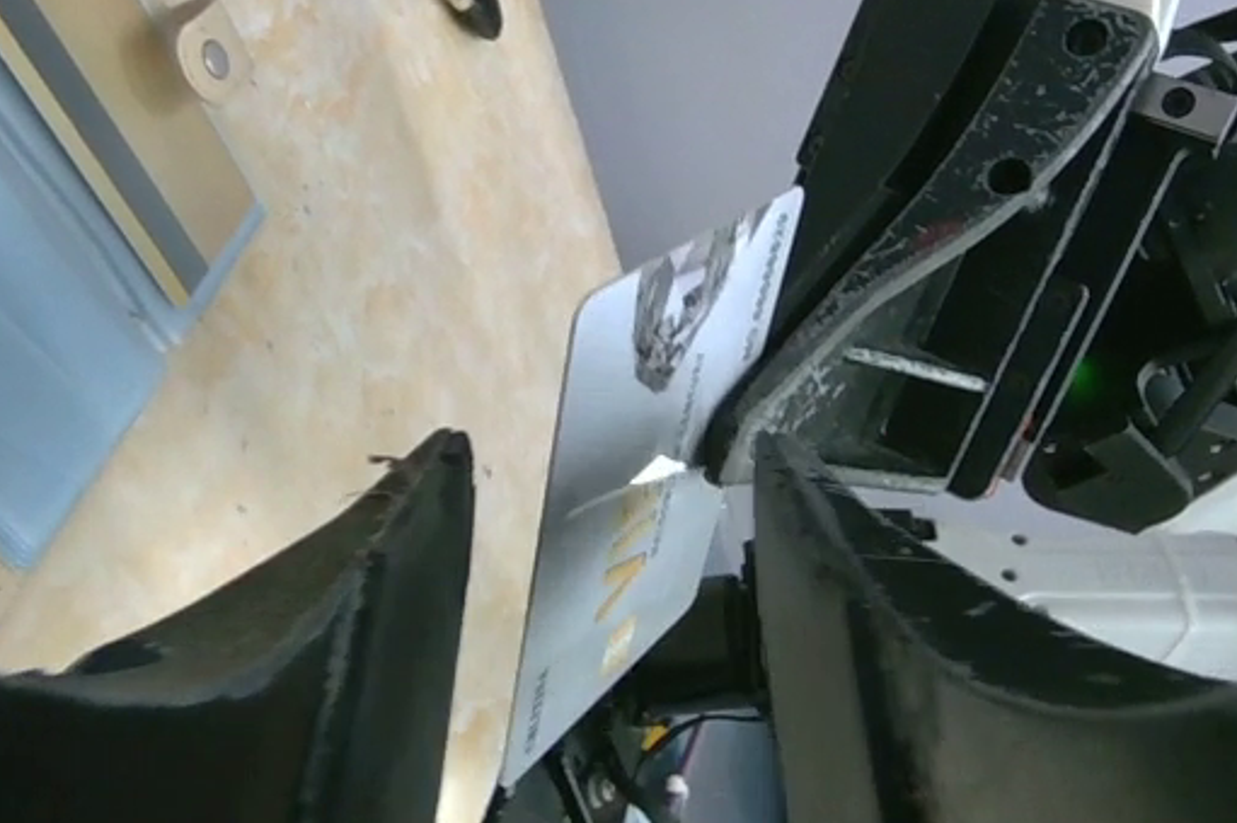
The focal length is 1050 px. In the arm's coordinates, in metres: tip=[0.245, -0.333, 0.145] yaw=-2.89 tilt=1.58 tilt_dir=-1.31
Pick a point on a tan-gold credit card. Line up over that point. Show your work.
Tan-gold credit card: at (54, 6)
Spot straight below the gripper: (610, 450)
Gap right in the picture ≈ -0.043 m
Gap up in the picture ≈ 0.123 m
Picture right, in the arm's axes = (cos(yaw), sin(yaw)) = (cos(-2.89), sin(-2.89)) = (-0.969, -0.249)
Picture up, in the arm's axes = (-sin(yaw), cos(yaw)) = (0.249, -0.969)
Move = gap right · picture right + gap up · picture up = -0.043 · (-0.969, -0.249) + 0.123 · (0.249, -0.969) = (0.072, -0.108) m
Goal = tip + move = (0.245, -0.333) + (0.072, -0.108) = (0.317, -0.441) m
Distance to move = √(0.072² + (-0.108)²) = 0.130 m
Lined up to begin with (within 0.02 m)? 0.130 ≥ 0.02, so no
